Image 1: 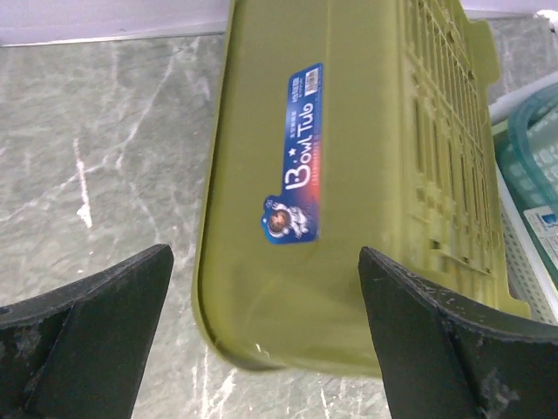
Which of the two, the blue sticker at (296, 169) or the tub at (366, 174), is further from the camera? the blue sticker
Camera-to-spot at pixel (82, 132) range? 39.9 cm
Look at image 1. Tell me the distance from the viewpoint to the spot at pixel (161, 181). 41.6 cm
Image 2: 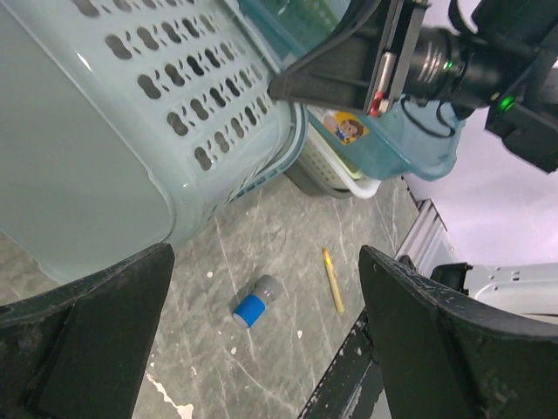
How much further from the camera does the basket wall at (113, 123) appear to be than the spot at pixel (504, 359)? 9.4 cm
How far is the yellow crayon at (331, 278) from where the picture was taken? 52.7 cm
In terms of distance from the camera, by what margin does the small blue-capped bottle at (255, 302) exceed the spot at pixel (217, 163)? 21.8 cm
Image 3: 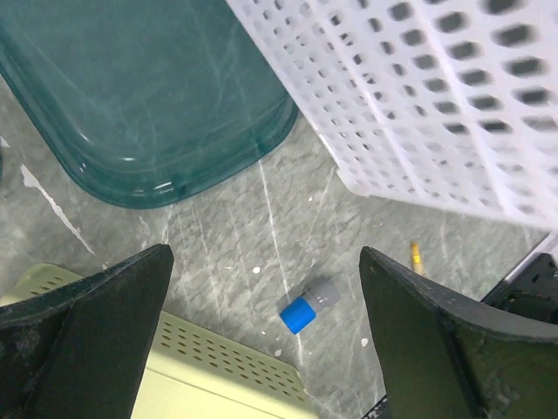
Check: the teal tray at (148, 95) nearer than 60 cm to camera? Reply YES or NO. YES
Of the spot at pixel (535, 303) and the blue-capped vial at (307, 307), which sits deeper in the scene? the spot at pixel (535, 303)
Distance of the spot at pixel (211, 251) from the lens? 35.1 cm
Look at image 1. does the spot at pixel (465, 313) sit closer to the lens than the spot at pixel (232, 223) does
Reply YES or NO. YES
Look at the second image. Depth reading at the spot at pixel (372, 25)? 25.7 cm
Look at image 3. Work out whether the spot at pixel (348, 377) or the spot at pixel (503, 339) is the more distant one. the spot at pixel (348, 377)
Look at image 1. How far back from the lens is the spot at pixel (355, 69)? 20.0 cm
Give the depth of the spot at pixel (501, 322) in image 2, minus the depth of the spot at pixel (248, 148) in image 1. -16.7 cm
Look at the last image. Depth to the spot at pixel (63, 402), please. 7.1 cm
